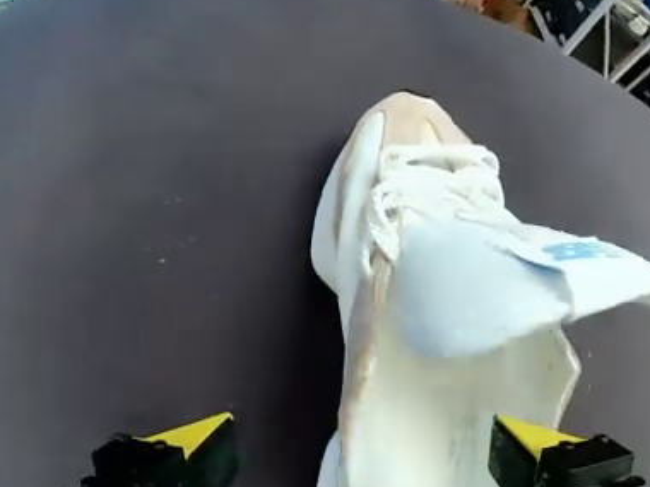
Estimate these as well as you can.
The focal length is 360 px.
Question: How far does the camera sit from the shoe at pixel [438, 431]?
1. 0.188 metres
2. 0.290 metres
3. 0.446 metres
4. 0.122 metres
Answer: 4.

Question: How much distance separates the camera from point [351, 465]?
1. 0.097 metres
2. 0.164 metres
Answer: 1.

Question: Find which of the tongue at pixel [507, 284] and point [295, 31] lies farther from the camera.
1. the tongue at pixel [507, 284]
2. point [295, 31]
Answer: 2.

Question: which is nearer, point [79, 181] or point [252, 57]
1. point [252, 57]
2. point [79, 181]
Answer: 2.

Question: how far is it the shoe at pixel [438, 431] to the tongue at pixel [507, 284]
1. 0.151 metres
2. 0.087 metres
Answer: 2.

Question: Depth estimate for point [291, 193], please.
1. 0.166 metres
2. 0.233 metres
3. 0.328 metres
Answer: 2.

